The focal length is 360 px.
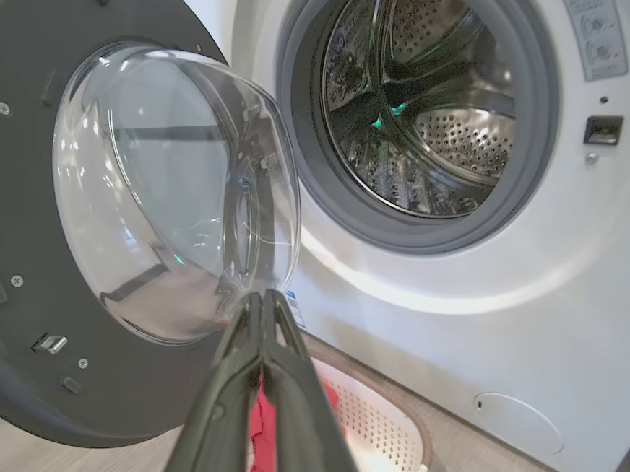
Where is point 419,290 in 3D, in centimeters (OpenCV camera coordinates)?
(14.5, 7.8, 52.7)

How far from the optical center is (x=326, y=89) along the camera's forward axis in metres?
0.552

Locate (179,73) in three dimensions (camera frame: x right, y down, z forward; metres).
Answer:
(-0.114, -0.138, 0.288)

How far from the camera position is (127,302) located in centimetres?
24.5

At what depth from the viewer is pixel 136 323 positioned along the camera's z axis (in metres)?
0.256

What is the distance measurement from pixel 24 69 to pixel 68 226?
0.331 ft

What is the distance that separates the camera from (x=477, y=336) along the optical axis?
0.491 m

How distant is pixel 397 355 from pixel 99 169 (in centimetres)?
56.0

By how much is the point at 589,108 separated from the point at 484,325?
10.70 inches

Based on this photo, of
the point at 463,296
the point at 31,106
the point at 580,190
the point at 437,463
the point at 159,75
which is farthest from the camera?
the point at 437,463

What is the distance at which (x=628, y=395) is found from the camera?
0.396 m

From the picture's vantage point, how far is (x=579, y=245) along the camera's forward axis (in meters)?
0.354

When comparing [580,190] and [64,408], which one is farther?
[580,190]

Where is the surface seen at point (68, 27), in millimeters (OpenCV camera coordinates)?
(-171, -148, 224)

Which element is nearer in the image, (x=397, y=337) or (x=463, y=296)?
(x=463, y=296)

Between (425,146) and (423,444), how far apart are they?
490 mm

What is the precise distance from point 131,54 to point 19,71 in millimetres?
94

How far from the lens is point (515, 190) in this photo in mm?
375

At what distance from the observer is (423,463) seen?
1.370 ft

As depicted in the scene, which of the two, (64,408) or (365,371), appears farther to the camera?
(365,371)

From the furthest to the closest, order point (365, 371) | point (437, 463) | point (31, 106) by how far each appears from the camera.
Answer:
point (365, 371) > point (437, 463) > point (31, 106)

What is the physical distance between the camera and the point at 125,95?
250 millimetres

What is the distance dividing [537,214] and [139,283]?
0.369 m
